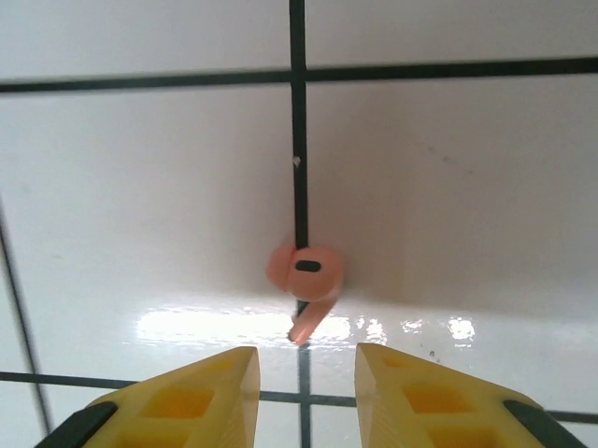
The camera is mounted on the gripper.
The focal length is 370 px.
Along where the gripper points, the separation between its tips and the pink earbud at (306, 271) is 2 centimeters.
